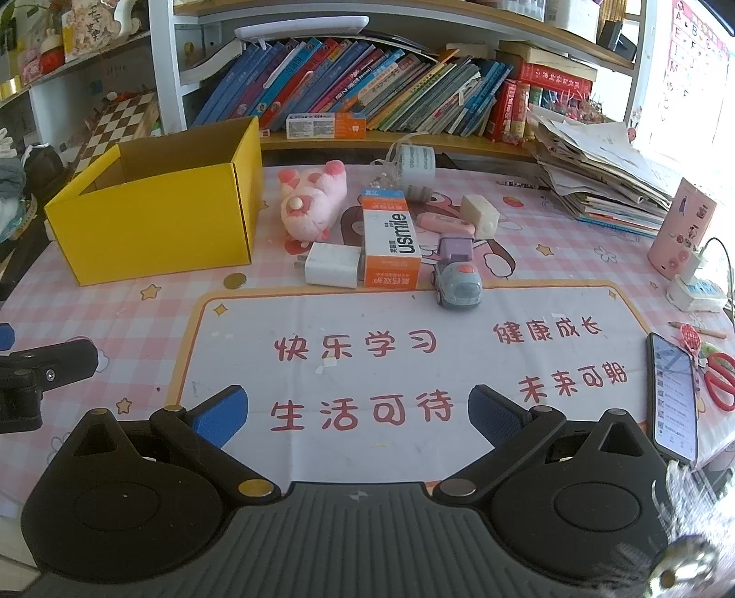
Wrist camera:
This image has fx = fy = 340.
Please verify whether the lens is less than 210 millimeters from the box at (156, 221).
no

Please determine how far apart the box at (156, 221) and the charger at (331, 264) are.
190 millimeters

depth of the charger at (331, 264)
329 millimeters

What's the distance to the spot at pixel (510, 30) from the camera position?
487 millimeters

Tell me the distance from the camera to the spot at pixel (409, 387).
263 millimeters

